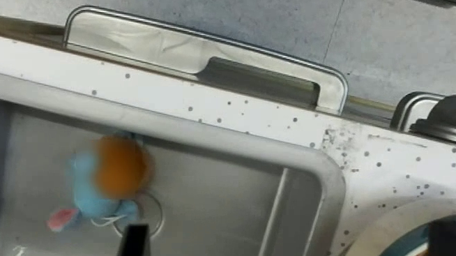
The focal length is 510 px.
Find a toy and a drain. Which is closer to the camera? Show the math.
Toy: at (110, 169), depth ≈ 35.0 cm
Drain: at (150, 208), depth ≈ 39.4 cm
Comparison: 35.0 < 39.4
Closer to the camera: toy
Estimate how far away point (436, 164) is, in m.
0.315
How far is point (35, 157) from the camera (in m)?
0.386
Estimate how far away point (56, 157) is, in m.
0.386
